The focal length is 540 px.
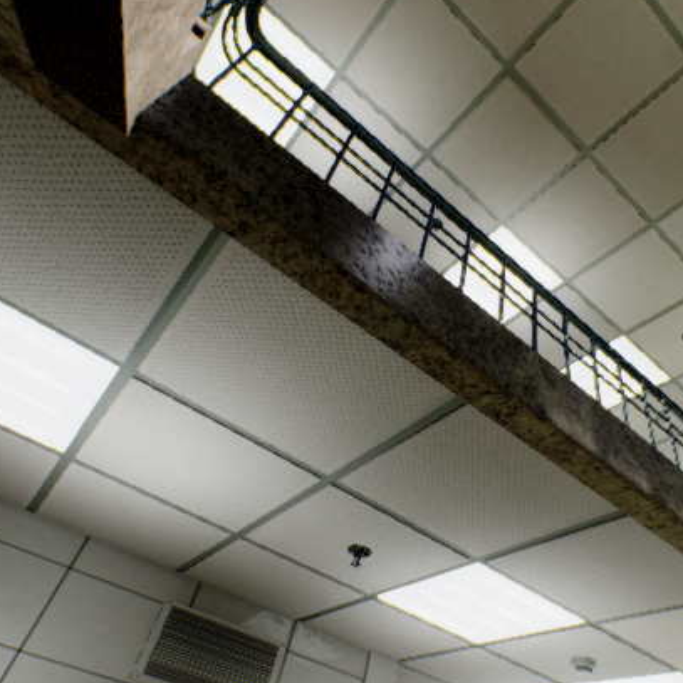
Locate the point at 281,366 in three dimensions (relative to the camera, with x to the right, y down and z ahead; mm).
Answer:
(-213, 100, 2075)

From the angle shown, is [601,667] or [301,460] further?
[601,667]

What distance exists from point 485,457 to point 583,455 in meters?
0.42

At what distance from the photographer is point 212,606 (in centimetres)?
395

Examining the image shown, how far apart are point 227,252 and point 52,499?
2488 millimetres

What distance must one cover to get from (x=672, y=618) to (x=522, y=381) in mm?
2180

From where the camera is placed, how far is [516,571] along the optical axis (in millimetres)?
2817

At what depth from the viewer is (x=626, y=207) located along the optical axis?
188 inches

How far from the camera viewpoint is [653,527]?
2082 mm

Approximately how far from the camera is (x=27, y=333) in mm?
2308

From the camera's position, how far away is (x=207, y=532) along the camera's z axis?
3.33 meters

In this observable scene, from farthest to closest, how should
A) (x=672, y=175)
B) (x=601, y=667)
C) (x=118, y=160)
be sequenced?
1. (x=672, y=175)
2. (x=601, y=667)
3. (x=118, y=160)

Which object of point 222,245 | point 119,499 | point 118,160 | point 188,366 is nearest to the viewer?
point 118,160

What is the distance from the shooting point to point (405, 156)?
5065mm

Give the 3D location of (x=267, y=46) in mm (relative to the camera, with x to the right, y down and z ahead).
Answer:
(-294, -1256, 2428)

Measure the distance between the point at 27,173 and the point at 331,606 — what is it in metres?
3.26

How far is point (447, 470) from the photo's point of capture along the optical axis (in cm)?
230

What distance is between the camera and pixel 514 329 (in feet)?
20.1

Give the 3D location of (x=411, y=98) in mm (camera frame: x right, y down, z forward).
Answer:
(636, -2087, 4690)

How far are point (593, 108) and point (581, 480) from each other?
360 centimetres

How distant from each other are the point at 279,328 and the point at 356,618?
2.86m

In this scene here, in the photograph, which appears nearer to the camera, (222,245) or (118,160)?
(118,160)

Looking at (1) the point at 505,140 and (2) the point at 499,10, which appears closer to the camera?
(2) the point at 499,10
